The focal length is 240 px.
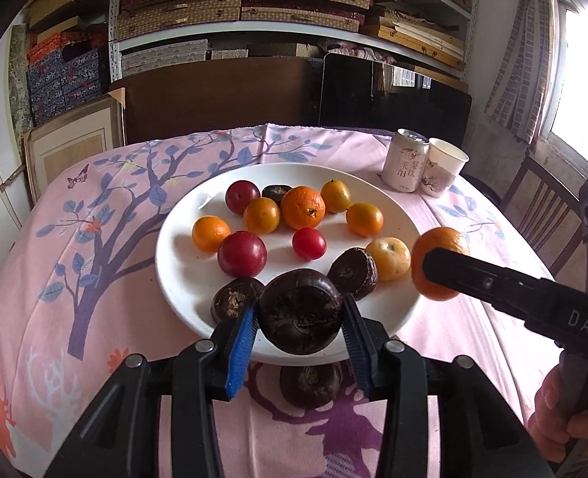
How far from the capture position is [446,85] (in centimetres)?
91.1

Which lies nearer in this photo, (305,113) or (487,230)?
(487,230)

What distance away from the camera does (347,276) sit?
0.186 meters

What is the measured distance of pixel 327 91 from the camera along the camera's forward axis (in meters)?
0.878

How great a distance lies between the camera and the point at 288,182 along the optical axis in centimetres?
30.7

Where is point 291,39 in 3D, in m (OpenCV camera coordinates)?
(-0.018, -0.935, 0.850)

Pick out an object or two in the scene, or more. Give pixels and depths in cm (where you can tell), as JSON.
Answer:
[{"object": "wooden chair", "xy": [537, 210]}, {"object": "paper cup", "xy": [443, 171], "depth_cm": 31.5}, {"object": "dark water chestnut", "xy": [299, 311]}, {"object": "drink can", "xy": [404, 163], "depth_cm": 32.0}, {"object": "white plate", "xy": [176, 266], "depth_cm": 19.5}]

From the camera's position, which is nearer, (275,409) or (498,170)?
(275,409)

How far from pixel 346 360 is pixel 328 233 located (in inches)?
5.30

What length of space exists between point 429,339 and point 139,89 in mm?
1183

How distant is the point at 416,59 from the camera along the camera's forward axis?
89.2cm

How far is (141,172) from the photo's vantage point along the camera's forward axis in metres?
0.331

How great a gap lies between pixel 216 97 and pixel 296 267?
0.943 metres

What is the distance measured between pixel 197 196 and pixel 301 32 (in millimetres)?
1004

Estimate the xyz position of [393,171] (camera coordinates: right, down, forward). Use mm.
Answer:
(152, -104, 341)

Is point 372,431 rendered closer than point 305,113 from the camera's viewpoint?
Yes

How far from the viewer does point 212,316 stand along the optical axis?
159 millimetres

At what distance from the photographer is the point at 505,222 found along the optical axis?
31.1 cm
